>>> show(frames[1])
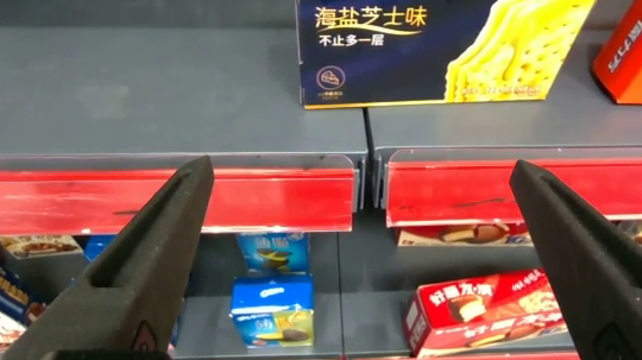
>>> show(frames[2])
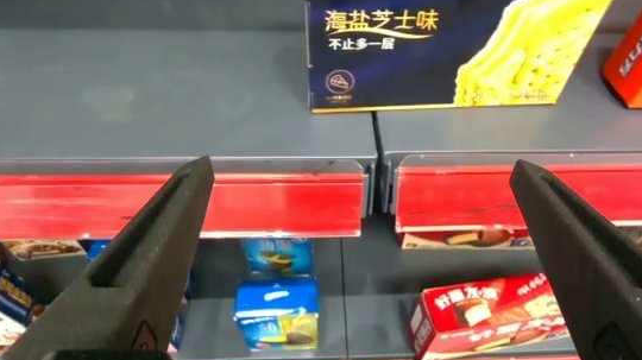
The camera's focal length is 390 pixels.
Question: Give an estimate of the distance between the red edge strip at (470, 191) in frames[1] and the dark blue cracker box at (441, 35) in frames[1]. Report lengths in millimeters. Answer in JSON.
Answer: {"value_mm": 89}

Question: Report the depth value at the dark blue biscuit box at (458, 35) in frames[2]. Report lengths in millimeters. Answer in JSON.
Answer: {"value_mm": 207}

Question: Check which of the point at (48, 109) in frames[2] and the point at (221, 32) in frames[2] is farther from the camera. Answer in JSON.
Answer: {"value": "point at (221, 32) in frames[2]"}

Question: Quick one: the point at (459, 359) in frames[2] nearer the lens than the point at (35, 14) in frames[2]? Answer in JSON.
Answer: {"value": false}

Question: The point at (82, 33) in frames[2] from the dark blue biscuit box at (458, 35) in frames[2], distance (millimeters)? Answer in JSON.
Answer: {"value_mm": 279}

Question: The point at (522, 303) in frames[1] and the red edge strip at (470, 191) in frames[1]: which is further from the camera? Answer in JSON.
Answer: {"value": "point at (522, 303) in frames[1]"}

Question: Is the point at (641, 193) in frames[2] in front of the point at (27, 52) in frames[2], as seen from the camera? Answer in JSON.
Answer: {"value": true}

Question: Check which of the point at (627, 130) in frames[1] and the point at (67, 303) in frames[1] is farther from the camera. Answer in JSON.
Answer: {"value": "point at (627, 130) in frames[1]"}

